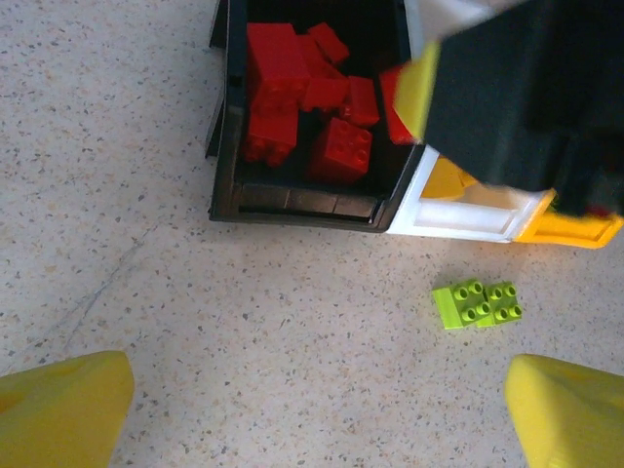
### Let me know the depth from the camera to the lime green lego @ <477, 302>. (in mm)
~288 mm.

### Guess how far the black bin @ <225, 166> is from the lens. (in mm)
~199 mm.

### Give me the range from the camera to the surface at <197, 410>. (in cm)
~21.1 cm.

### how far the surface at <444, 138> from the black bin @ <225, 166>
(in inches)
~4.5 in.

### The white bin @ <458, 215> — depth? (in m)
~0.275 m.

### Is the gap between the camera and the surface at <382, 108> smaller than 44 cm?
Yes.

